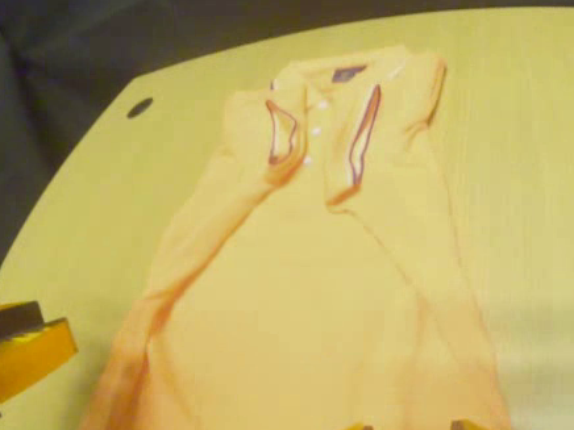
the spot at 207,150 distance from lens	49 cm
viewer distance to the spot at 320,99	46 cm
the spot at 223,134 z-depth	49 cm
